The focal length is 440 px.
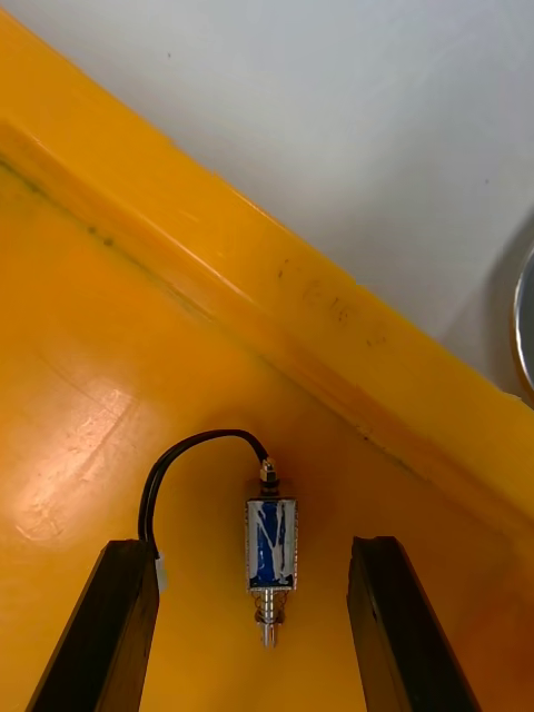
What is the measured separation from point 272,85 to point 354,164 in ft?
0.127

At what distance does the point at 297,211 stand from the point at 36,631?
0.161m

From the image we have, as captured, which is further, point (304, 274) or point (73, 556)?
point (73, 556)

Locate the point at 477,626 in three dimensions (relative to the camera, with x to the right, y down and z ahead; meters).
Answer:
(0.074, 0.094, 0.145)

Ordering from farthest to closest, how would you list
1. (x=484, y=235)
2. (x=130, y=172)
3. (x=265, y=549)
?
(x=484, y=235) → (x=265, y=549) → (x=130, y=172)

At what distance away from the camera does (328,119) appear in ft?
0.487

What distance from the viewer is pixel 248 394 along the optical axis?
0.145 metres

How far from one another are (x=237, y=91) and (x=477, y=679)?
20.4 centimetres

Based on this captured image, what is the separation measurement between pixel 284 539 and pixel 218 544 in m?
0.027

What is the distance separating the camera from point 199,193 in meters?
0.078

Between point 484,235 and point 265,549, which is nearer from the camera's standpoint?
point 265,549

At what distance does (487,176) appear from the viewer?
0.151 meters

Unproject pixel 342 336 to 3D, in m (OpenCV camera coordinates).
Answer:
(0.016, -0.002, 0.079)

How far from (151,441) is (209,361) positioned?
0.105 ft

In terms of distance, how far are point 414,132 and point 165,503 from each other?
151 mm

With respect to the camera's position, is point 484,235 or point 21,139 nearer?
point 21,139

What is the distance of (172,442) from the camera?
0.468 feet

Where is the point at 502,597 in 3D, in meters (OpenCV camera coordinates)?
(0.082, 0.085, 0.145)

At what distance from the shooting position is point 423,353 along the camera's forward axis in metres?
0.080

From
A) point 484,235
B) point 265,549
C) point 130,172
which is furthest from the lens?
point 484,235

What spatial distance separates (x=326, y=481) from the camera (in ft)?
0.479

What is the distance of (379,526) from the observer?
5.79 inches

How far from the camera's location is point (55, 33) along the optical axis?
0.143m
